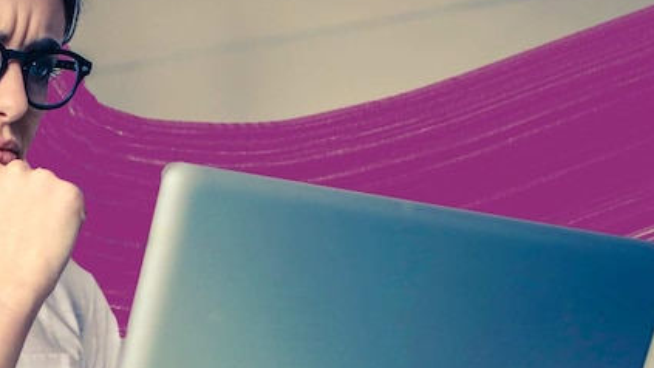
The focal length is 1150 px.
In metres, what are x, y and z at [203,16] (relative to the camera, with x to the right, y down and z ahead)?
(-0.24, -0.32, 2.22)

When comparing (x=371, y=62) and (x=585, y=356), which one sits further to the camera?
(x=371, y=62)

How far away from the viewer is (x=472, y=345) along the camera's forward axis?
2.30 ft

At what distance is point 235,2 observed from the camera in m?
2.20

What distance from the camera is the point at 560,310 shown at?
2.45 ft

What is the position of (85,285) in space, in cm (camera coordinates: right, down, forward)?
(-31, 13, 146)

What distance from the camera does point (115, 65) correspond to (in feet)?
7.42

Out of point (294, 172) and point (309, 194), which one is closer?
point (309, 194)

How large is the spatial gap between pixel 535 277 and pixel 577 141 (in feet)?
4.04

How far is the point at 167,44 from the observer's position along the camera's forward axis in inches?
87.9

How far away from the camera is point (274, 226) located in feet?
2.00

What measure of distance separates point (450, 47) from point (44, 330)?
99 cm

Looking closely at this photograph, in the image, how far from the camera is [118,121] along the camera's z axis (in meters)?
2.23

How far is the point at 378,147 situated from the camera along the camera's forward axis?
6.72 ft

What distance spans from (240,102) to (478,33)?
1.48ft

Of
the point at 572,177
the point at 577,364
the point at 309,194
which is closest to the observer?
the point at 309,194

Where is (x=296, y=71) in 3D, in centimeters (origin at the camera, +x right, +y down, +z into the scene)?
(-6, -21, 214)

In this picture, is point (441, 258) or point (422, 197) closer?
point (441, 258)

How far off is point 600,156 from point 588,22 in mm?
229

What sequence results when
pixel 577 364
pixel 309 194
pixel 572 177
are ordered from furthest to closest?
pixel 572 177 → pixel 577 364 → pixel 309 194

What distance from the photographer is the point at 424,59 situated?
6.77 feet

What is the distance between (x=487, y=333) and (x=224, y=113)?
1509 mm

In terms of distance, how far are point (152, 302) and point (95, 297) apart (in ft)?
2.98
